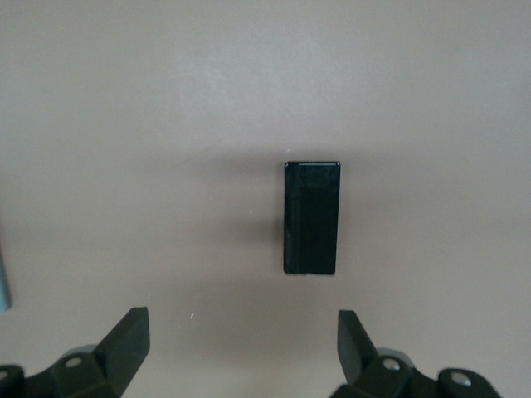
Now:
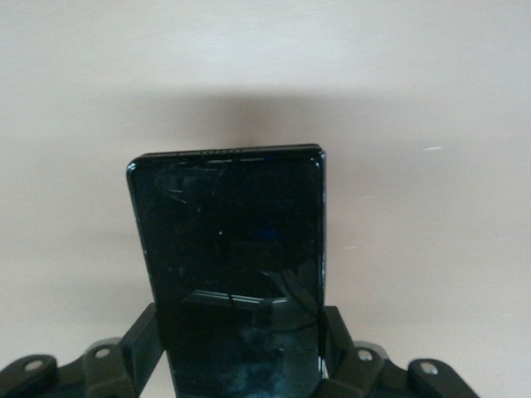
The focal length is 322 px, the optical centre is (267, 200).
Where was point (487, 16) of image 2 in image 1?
[303, 82]
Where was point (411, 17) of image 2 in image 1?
[264, 84]
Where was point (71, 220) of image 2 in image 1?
[89, 200]
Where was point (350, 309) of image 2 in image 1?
[257, 254]
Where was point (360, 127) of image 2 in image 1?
[246, 141]
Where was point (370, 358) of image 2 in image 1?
on the gripper
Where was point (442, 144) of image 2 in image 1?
[294, 149]
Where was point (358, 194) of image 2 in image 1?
[251, 179]
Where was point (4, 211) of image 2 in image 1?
[52, 194]
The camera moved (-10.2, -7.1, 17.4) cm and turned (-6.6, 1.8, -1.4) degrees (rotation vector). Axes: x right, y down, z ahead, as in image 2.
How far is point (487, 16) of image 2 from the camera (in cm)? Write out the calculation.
Match in image 1: (303, 82)
Lens distortion: small
Corrected for the turn = (303, 82) rotated by (6.6, -1.8, 1.4) degrees = (298, 39)
Disparity in x = 298 - 487 = -189 px
Pixels from centre = 298 - 267 = 31 px
Depth = (focal length × move right - pixels from centre × move ahead) / disparity = (322 × (-10.2) - 31 × 17.4) / (-189) = (-3284.4 - 539.4) / (-189) = -3823.8 / (-189) = 20.2 cm
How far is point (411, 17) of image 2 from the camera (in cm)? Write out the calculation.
Match in image 1: (264, 84)
Lens distortion: small
Corrected for the turn = (264, 84) rotated by (6.6, -1.8, 1.4) degrees = (257, 40)
Disparity in x = 257 - 411 = -154 px
Pixels from centre = 257 - 267 = -10 px
Depth = (focal length × move right - pixels from centre × move ahead) / disparity = (322 × (-10.2) - (-10) × 17.4) / (-154) = (-3284.4 - (-174)) / (-154) = -3110.4 / (-154) = 20.2 cm
